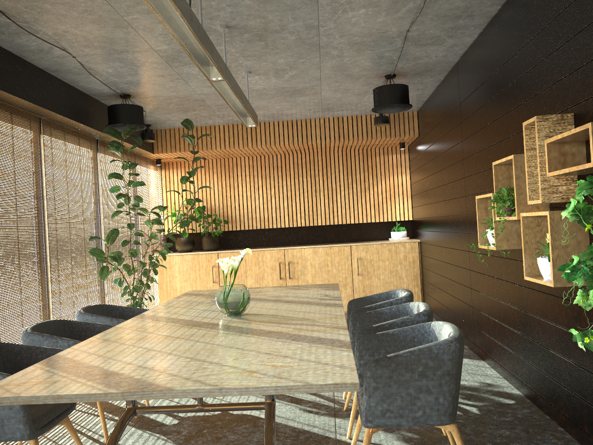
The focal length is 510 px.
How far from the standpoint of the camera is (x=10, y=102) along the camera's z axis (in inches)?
206

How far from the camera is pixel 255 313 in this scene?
426cm

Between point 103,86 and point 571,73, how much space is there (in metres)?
5.15

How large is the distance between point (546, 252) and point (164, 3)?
2.93m

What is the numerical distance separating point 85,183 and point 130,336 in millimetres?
3975

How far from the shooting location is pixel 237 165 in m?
10.1

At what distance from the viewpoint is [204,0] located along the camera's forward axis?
4.15 m

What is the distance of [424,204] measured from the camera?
343 inches

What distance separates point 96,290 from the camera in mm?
7323

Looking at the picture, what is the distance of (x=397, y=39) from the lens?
5.28 m

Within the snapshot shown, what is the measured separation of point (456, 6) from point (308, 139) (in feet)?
14.9

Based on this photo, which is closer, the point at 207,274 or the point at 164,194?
the point at 207,274

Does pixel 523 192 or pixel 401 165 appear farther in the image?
pixel 401 165

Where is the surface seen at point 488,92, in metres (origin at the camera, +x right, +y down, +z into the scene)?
(1.90, -1.28, 5.08)

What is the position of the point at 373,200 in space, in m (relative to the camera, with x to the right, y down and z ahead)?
(1.53, -0.43, 10.17)

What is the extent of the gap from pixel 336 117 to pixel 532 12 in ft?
16.6

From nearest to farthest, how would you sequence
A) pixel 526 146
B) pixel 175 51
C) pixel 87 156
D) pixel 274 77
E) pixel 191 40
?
pixel 191 40 → pixel 526 146 → pixel 175 51 → pixel 274 77 → pixel 87 156

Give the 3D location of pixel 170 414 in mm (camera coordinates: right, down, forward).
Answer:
(-1140, 1737, 4647)

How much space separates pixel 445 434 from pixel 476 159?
9.79 feet

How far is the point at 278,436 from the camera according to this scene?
13.2 ft

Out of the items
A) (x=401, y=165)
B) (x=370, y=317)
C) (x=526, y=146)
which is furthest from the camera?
(x=401, y=165)

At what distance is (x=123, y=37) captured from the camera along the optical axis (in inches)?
189

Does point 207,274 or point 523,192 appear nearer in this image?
point 523,192
